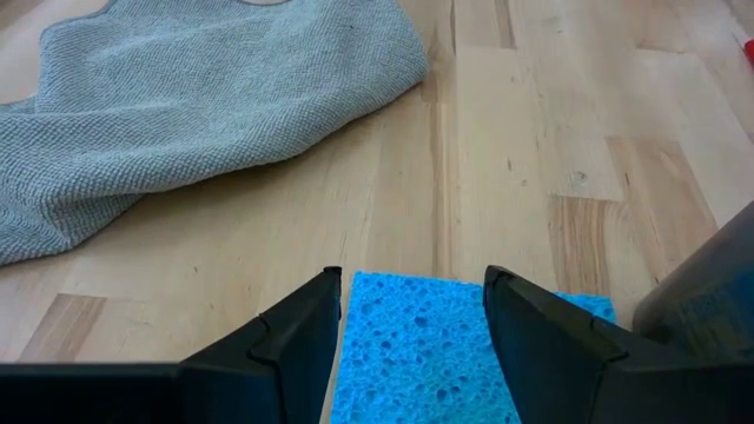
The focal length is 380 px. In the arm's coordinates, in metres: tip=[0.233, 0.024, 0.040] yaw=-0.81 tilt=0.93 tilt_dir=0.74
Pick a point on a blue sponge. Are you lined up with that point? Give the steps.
Blue sponge: pixel (454, 346)
Where the gripper would land if it went straight down: (405, 327)
Error right in the picture: about 0.017 m
Error up in the picture: about -0.007 m
Picture right, in the arm's axes = (cos(yaw), sin(yaw)) = (cos(-0.81), sin(-0.81)) = (0.689, -0.724)
Picture up, in the arm's axes = (-sin(yaw), cos(yaw)) = (0.724, 0.689)
Move = error right * picture right + error up * picture up = 0.017 * (0.689, -0.724) + (-0.007) * (0.724, 0.689) = (0.007, -0.017) m
New position = tip + move = (0.233, 0.024) + (0.007, -0.017) = (0.240, 0.007) m
Distance to move = sqrt(0.007^2 + (-0.017)^2) = 0.018 m
Lined up (within 0.02 m)? 0.018 < 0.02, so yes
